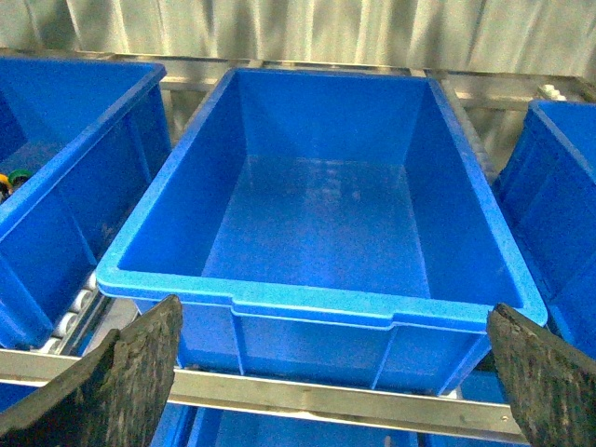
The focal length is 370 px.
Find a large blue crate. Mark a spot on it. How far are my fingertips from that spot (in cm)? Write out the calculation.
Where the fingertips would meet: pixel (330, 307), depth ≈ 10.2 cm
Large blue crate: pixel (321, 223), depth ≈ 59.8 cm
Forward = object depth − fingertip depth = 59.8 − 10.2 = 49.6 cm
Right of the fingertips ≈ 2.9 cm
Down from the fingertips ≈ -3.1 cm
Distance = √(forward² + right² + down²) = √(49.6² + 2.9² + (-3.1)²) = 49.8 cm
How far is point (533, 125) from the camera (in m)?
0.541
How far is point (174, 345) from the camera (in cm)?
9.7
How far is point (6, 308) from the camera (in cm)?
35.7
